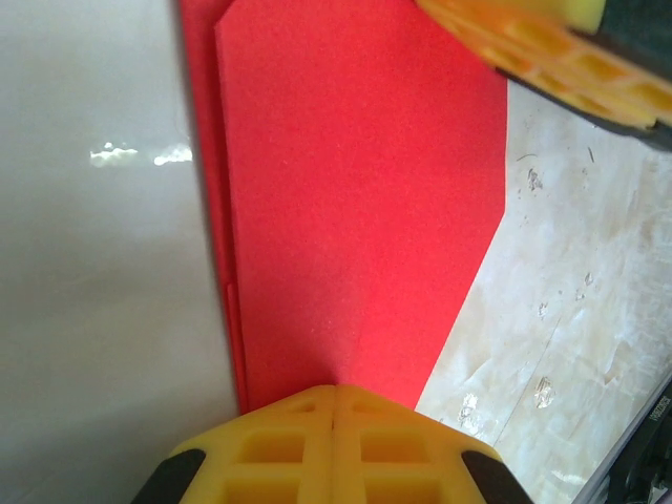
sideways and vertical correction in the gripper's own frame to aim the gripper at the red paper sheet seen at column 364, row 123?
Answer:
right: 0.3 in / up: 2.3 in
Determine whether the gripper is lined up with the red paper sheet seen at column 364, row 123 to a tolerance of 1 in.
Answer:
no
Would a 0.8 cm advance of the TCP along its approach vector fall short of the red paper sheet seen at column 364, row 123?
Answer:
yes
